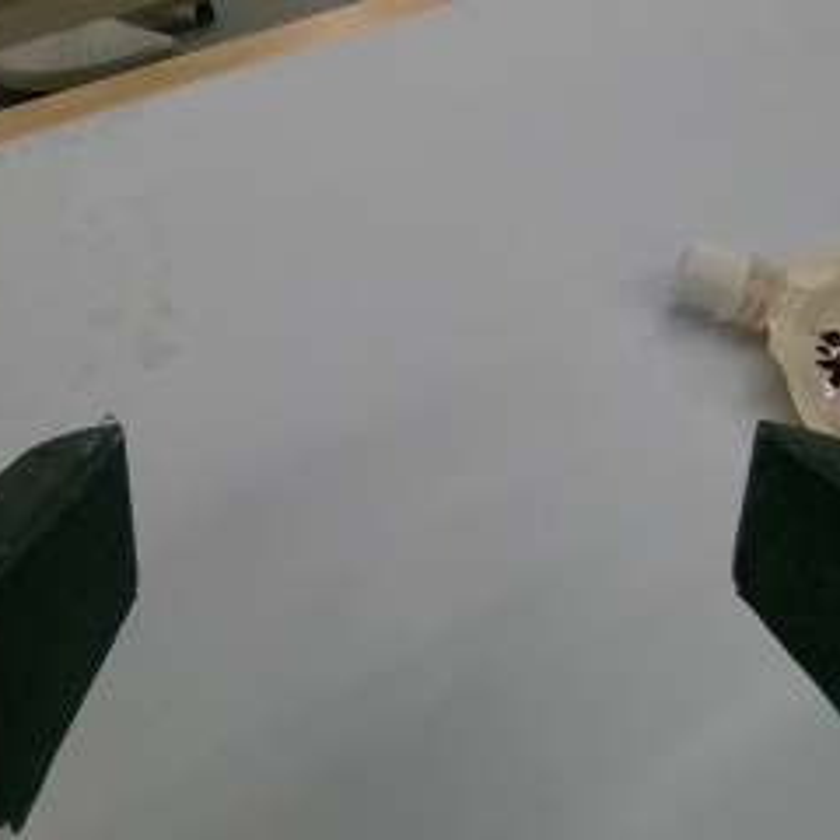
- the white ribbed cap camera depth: 8 inches
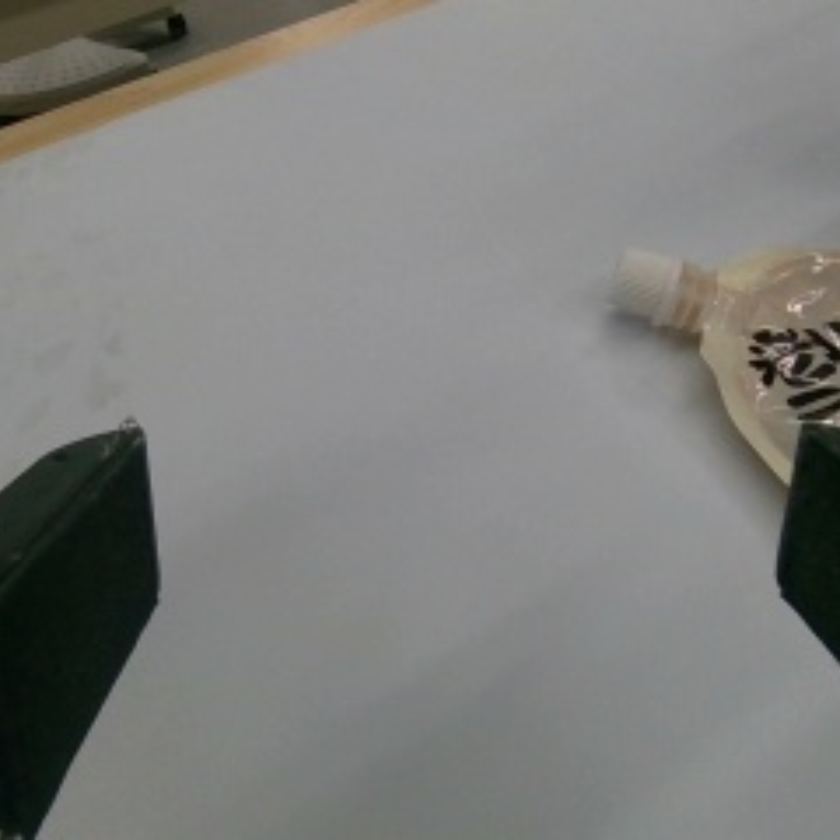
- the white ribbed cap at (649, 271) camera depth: 8 inches
